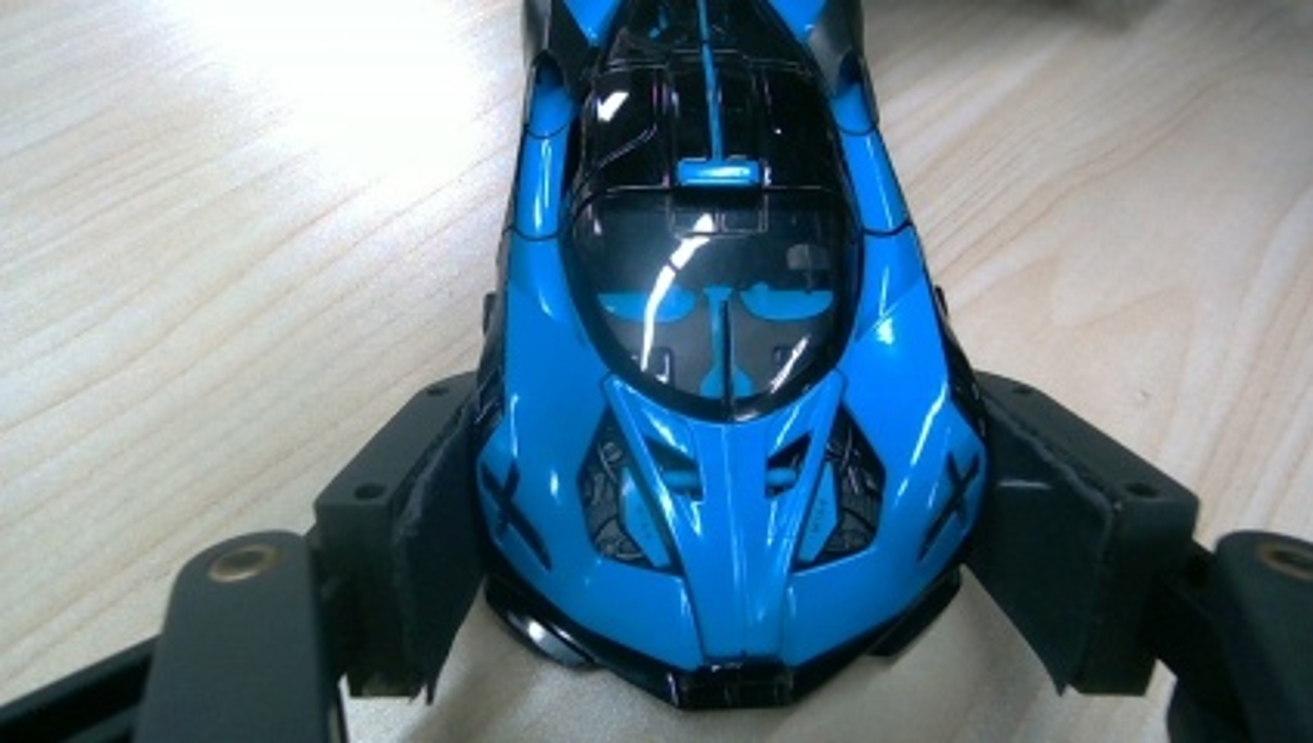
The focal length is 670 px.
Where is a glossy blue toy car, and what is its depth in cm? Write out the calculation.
Location: (732, 416)
Edges: (484, 352), (961, 352)
Apparent size = 961 - 484 = 477 px
Physical size: about 5.9 cm
Distance from the camera = focal length * physical size / apparent size = 670 * 5.9 / 477 = 8.3 cm
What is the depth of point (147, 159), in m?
0.144
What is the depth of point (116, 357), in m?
0.119
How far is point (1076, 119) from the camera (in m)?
0.152
